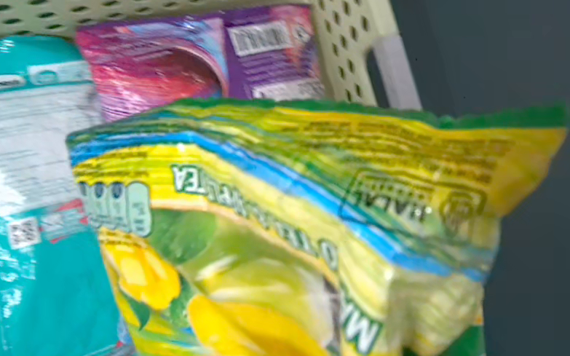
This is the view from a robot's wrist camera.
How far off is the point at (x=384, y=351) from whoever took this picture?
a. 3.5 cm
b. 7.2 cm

b. 7.2 cm

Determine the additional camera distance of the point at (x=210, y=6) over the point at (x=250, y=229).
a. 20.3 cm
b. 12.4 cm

a. 20.3 cm

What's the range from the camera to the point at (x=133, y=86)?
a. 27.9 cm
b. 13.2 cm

a. 27.9 cm

